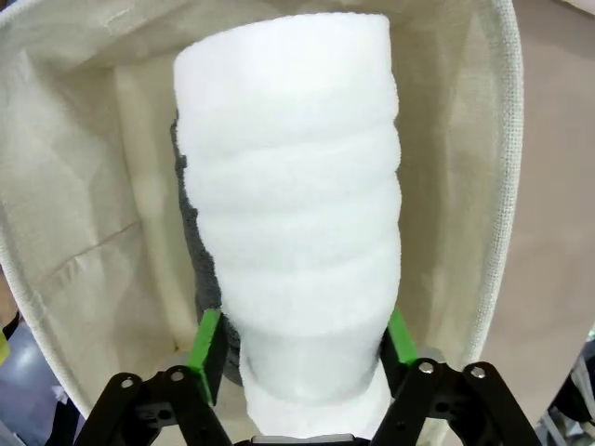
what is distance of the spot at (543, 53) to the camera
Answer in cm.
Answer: 20.1cm
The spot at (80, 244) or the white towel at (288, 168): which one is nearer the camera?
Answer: the white towel at (288, 168)
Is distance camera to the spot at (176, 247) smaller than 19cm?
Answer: no
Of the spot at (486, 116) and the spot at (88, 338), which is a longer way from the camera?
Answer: the spot at (88, 338)
